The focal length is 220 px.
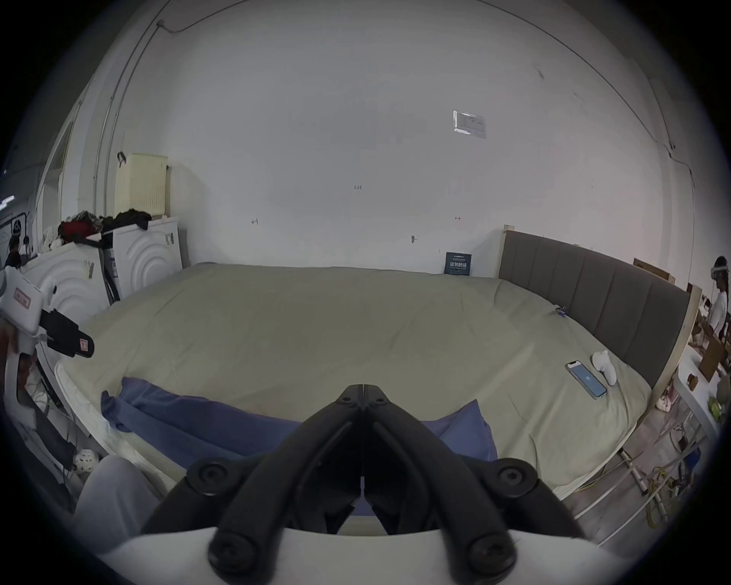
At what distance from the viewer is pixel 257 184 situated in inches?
43.68

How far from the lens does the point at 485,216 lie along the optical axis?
3.839 ft

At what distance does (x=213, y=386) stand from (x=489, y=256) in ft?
4.924

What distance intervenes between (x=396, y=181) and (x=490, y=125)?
0.775 meters

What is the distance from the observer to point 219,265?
111.2 centimetres

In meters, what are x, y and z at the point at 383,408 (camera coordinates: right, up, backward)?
(0.007, -0.048, -0.081)

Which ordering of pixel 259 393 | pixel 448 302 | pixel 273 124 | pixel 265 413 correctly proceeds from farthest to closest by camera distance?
1. pixel 273 124
2. pixel 448 302
3. pixel 259 393
4. pixel 265 413

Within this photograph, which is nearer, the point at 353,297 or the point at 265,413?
the point at 265,413

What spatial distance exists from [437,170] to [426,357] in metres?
1.097

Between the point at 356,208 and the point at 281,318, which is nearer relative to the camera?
the point at 281,318

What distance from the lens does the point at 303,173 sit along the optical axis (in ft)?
3.596

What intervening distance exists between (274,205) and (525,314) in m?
1.382

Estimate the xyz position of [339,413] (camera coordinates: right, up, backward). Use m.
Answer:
(-0.010, -0.049, -0.078)

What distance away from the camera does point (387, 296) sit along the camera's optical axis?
2.640 ft

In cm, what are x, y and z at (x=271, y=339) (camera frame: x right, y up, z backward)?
(-23.0, -11.5, -49.0)

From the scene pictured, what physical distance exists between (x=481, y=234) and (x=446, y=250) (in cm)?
26.4

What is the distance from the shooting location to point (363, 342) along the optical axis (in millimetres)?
512

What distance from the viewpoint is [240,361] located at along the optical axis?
403 mm

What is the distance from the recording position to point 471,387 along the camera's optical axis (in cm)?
37.6

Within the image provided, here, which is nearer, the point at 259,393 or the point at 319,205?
the point at 259,393

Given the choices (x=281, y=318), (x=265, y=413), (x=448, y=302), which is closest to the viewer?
(x=265, y=413)

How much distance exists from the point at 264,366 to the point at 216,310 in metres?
0.351

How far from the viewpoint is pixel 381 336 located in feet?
1.791
